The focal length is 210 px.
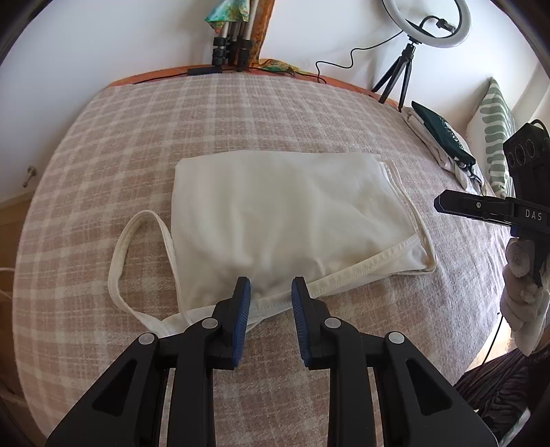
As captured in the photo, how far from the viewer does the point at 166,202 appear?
0.165 m

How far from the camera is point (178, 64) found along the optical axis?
329mm

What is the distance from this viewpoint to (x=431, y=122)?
31.4 cm

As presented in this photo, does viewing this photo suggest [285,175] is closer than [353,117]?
Yes

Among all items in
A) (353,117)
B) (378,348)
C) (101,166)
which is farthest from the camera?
(353,117)

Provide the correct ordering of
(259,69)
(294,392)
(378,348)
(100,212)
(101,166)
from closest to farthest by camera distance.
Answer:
(378,348), (294,392), (100,212), (101,166), (259,69)

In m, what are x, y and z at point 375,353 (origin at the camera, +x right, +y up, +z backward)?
(0.038, -0.046, -0.060)

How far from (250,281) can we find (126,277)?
3.77 inches

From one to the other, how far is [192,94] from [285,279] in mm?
300

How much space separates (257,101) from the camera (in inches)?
10.71

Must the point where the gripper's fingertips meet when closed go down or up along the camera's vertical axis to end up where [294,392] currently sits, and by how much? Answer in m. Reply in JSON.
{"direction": "down", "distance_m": 0.078}

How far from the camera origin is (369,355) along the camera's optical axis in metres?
0.061

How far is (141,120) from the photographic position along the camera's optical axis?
21.6 cm

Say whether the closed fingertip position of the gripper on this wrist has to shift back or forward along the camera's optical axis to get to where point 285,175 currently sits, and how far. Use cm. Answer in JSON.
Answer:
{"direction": "forward", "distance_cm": 3.8}

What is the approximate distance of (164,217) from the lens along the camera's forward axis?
0.158 m

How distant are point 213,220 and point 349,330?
0.107 metres

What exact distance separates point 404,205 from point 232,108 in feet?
0.804

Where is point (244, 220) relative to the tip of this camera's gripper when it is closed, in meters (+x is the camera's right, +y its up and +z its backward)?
(-0.018, 0.040, -0.013)

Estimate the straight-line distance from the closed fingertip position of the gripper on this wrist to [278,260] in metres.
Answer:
0.015

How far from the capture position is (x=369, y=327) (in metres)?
0.144

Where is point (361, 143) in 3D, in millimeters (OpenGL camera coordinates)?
(132, 123, -269)

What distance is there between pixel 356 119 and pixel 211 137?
0.251 m

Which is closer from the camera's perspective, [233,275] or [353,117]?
[233,275]

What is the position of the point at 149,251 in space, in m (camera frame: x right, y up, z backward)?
(-0.093, -0.017, -0.143)

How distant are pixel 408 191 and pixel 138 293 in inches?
12.55

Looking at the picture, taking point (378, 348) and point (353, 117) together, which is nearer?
point (378, 348)

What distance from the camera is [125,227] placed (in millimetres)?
145
